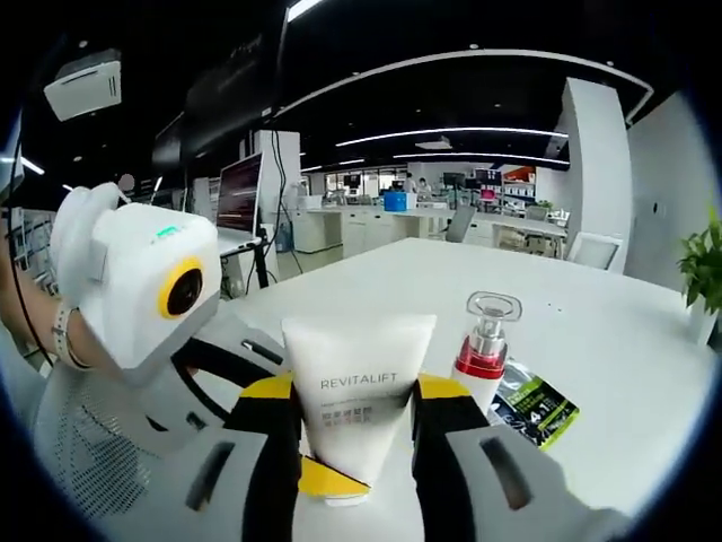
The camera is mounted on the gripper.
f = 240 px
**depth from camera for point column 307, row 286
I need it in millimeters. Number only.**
627

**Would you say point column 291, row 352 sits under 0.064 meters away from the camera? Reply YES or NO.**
NO

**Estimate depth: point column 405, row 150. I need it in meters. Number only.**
4.886

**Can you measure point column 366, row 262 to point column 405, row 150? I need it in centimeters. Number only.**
501.1

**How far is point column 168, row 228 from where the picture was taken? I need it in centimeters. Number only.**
6.6

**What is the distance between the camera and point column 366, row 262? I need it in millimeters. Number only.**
808

